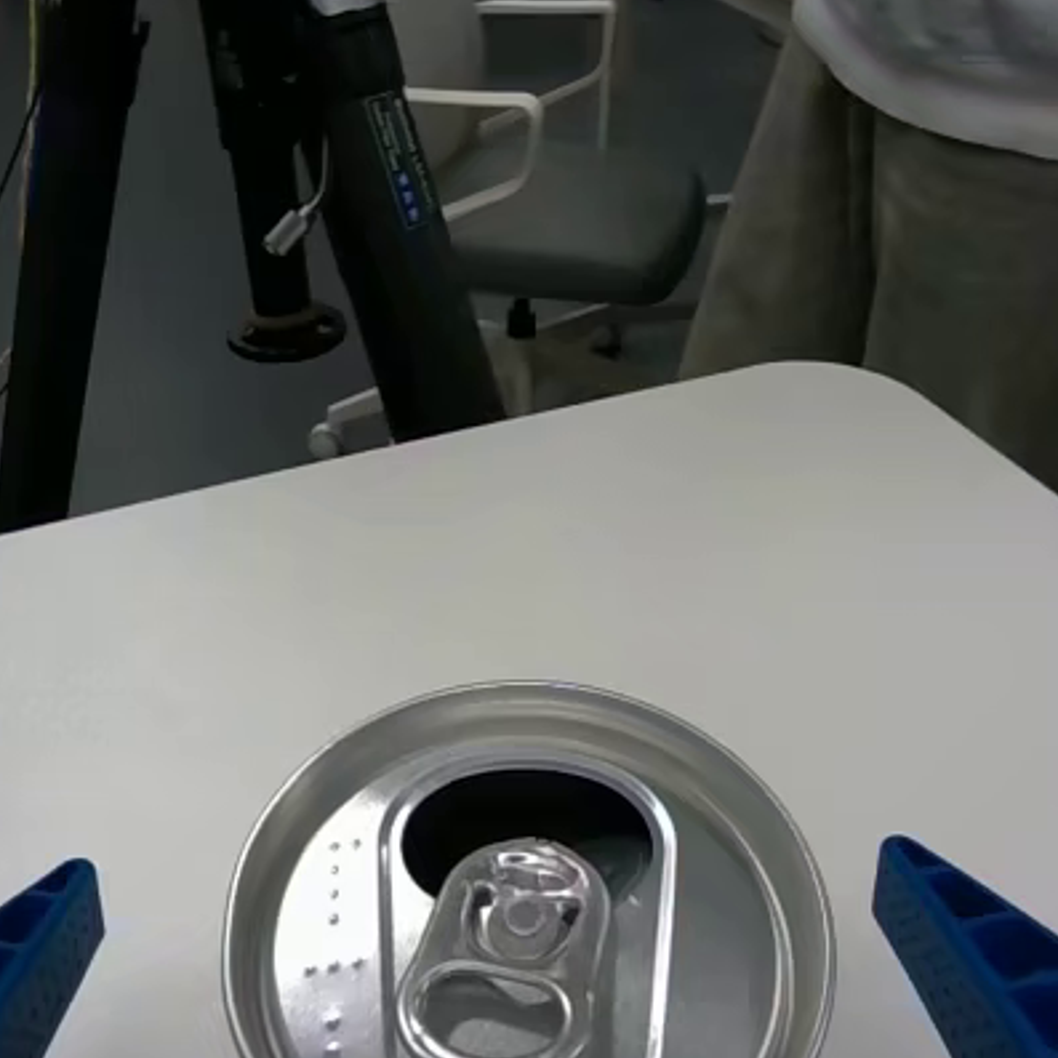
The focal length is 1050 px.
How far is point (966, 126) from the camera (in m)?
0.774
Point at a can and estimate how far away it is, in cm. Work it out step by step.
Pixel: (526, 1046)
Endpoints: (241, 1055), (816, 1055)
Span in the image = 816 - 241 = 575 px
True span ≈ 4.6 cm
Depth = focal length · true span / span in the image = 1050 · 4.6 / 575 = 8.4 cm
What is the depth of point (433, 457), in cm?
32.7
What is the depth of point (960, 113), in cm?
77.4
